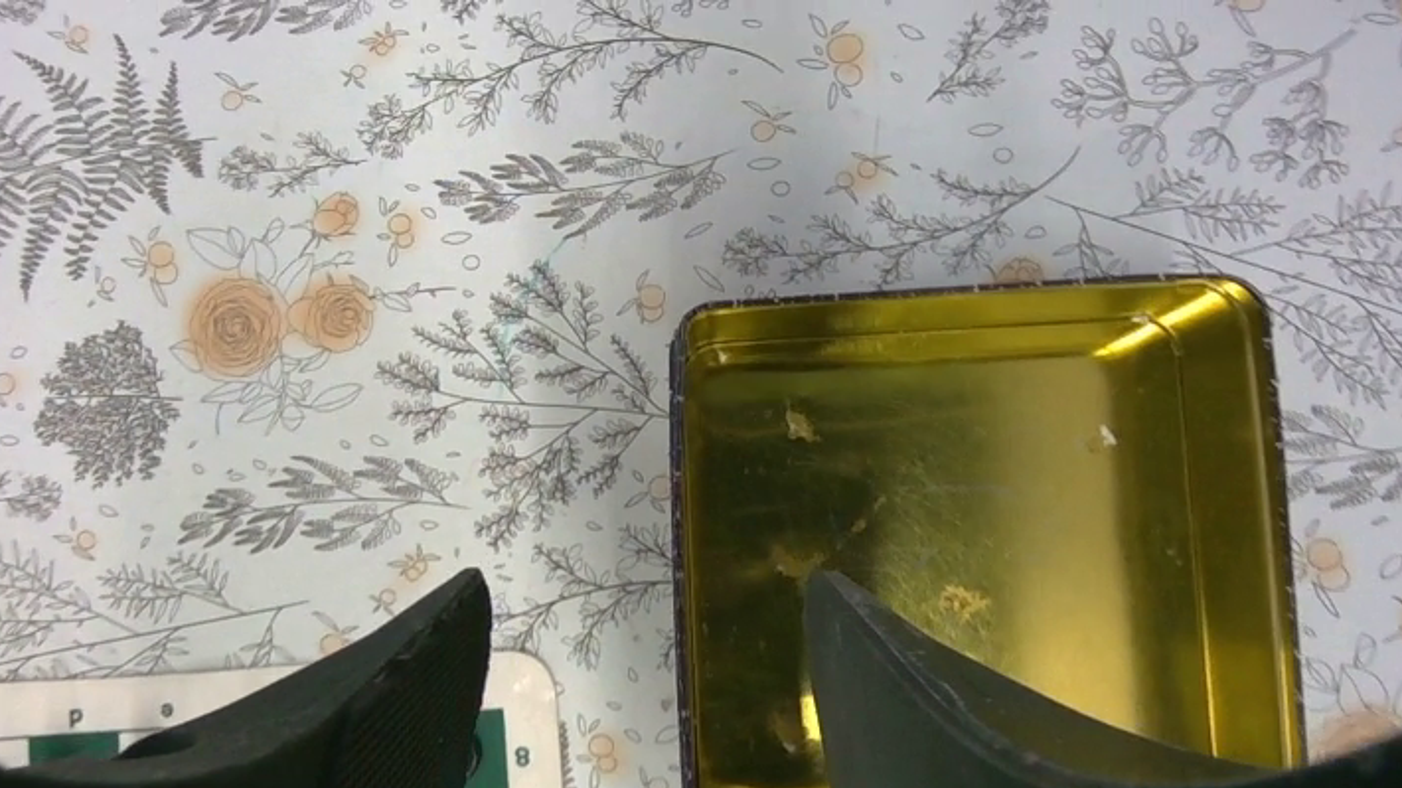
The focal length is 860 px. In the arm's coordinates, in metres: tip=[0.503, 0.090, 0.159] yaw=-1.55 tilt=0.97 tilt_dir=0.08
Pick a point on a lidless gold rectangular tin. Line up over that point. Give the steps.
Lidless gold rectangular tin: pixel (998, 449)
Where the gripper would land: (694, 574)
Error right in the image ≈ 0.104 m
Error up in the image ≈ 0.042 m
Image right, in the arm's axes = (cos(yaw), sin(yaw)) = (cos(-1.55), sin(-1.55)) = (0.021, -1.000)
Image up, in the arm's axes = (-sin(yaw), cos(yaw)) = (1.000, 0.021)
Move = error right · image right + error up · image up = 0.104 · (0.021, -1.000) + 0.042 · (1.000, 0.021) = (0.044, -0.103) m
Target = tip + move = (0.503, 0.090) + (0.044, -0.103) = (0.547, -0.013) m
Distance to move = √(0.044² + (-0.103)²) = 0.112 m
Lined up already (within 0.02 m)? 0.112 ≥ 0.02, so no
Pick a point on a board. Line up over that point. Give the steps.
Board: pixel (26, 721)
Where the gripper would land: (694, 574)
Error right in the image ≈ -0.256 m
Error up in the image ≈ -0.055 m
Image right, in the arm's axes = (cos(yaw), sin(yaw)) = (cos(-1.55), sin(-1.55)) = (0.021, -1.000)
Image up, in the arm's axes = (-sin(yaw), cos(yaw)) = (1.000, 0.021)
Move = error right · image right + error up · image up = -0.256 · (0.021, -1.000) + (-0.055) · (1.000, 0.021) = (-0.060, 0.255) m
Target = tip + move = (0.503, 0.090) + (-0.060, 0.255) = (0.443, 0.345) m
Distance to move = √((-0.060)² + 0.255²) = 0.262 m
Lined up already (within 0.02 m)? 0.262 ≥ 0.02, so no
